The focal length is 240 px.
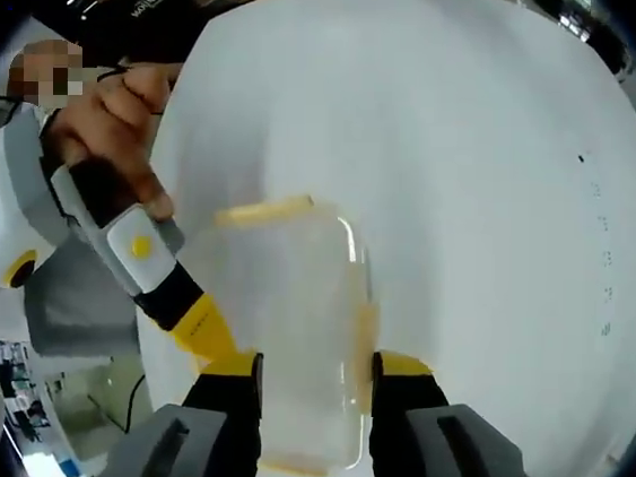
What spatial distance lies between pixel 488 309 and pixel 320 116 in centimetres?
23.7

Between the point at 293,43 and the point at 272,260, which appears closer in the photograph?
the point at 272,260

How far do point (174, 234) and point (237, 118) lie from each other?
0.20 m

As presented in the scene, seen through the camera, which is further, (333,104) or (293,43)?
(293,43)

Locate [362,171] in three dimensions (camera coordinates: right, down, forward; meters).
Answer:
(0.039, -0.059, 0.201)

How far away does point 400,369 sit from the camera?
0.269 feet

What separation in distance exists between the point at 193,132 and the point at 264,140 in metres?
0.12

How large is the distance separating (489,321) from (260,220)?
0.734ft

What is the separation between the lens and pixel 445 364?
6.20 inches

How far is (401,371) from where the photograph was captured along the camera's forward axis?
0.264ft

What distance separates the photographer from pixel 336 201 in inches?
7.96

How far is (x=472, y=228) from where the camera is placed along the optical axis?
171 mm

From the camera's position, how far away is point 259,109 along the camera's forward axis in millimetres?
241

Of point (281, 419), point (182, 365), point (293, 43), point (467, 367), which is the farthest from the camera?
point (293, 43)

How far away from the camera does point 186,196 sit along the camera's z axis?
244 mm

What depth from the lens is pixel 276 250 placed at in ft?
0.68

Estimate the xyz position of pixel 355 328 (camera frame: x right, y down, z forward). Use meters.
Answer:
(0.030, 0.072, 0.181)
